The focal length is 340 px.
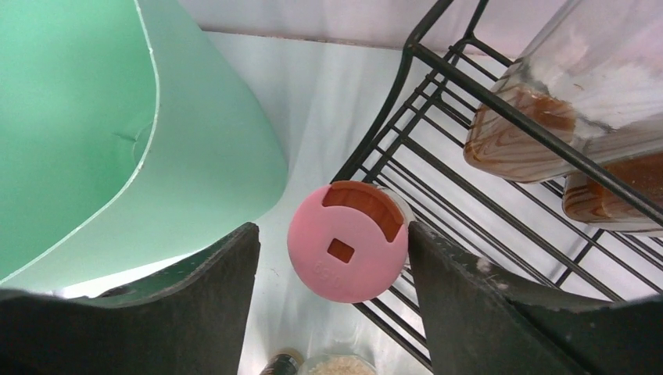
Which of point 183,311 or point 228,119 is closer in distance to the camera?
point 183,311

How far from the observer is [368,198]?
0.125 meters

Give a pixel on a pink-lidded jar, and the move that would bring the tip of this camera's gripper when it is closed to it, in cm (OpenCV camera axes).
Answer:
(348,242), offset (0.6, 0.3, -2.5)

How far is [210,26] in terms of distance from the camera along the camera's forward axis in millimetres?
415

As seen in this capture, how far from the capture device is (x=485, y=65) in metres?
0.353

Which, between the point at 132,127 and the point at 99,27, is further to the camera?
the point at 132,127

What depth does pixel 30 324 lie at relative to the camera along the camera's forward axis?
0.041m

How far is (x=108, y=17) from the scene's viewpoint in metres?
0.272

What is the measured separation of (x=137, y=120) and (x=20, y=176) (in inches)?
5.62

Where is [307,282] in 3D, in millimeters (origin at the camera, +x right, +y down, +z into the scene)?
(-10, 36, 131)

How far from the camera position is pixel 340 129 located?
1.270 feet

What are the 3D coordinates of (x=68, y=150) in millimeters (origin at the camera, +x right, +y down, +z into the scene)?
(-267, -39, 334)

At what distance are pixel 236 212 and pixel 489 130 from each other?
19.9 centimetres

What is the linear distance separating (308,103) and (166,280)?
1.105 ft

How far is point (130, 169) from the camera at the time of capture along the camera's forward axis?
408 mm

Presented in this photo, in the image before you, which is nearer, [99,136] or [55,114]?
[55,114]

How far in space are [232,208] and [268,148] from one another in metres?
0.078

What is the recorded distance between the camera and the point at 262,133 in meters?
0.308
